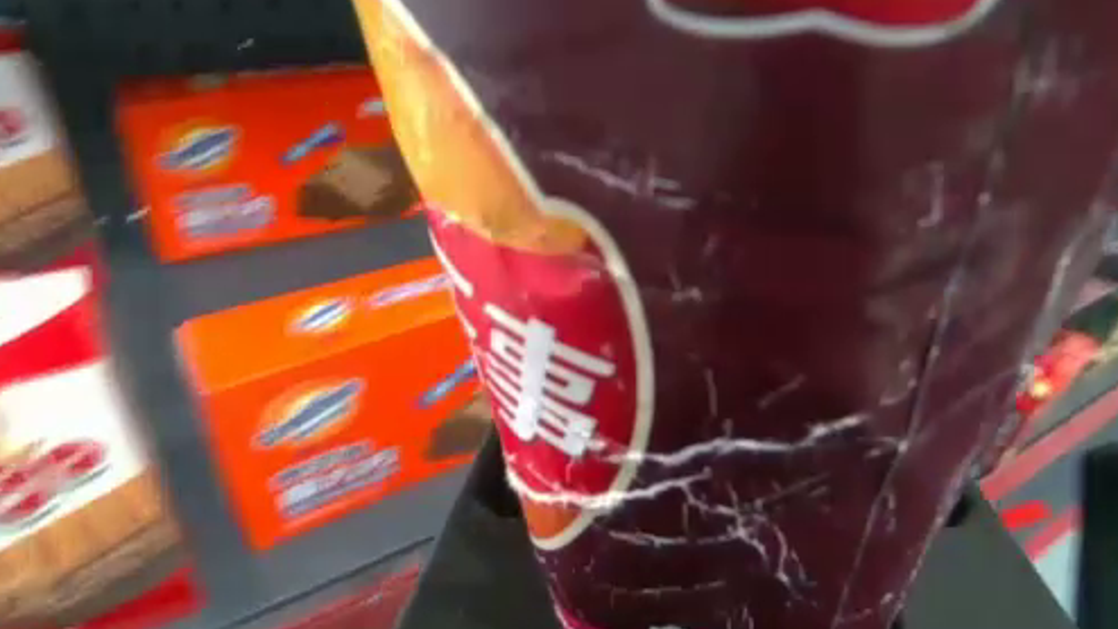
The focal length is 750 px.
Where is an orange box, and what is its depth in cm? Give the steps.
Location: (261, 154)
Opposite edges: (251, 73), (282, 240)
Span in the image = √((282 - 251)² + (240 - 73)²) = 170 px
Real span ≈ 8.6 cm
Distance from the camera = focal length · real span / span in the image = 750 · 8.6 / 170 = 37.9 cm
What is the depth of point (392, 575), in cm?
28.1
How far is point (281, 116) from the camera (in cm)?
35.6
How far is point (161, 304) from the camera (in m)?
0.349
